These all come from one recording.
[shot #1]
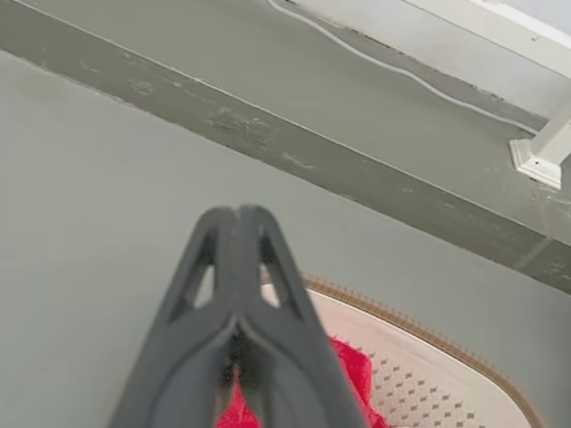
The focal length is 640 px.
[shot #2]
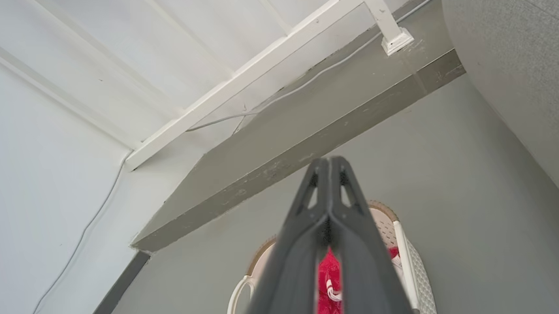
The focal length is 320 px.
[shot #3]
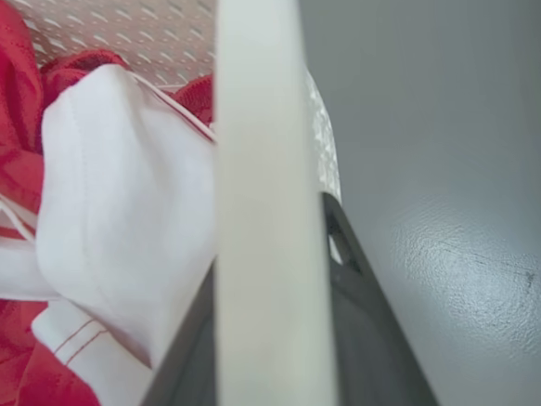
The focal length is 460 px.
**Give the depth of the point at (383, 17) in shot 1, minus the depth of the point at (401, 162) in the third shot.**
78.6 centimeters

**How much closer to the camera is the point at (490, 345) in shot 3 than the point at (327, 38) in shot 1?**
69.4 centimeters

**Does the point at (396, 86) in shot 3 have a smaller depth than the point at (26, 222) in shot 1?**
yes

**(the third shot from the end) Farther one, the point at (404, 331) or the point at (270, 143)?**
the point at (270, 143)

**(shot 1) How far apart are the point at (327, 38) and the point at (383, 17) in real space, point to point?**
13.8 centimeters

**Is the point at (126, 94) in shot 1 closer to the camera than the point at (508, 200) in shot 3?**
no

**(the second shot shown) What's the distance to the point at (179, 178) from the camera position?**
113.0 centimeters

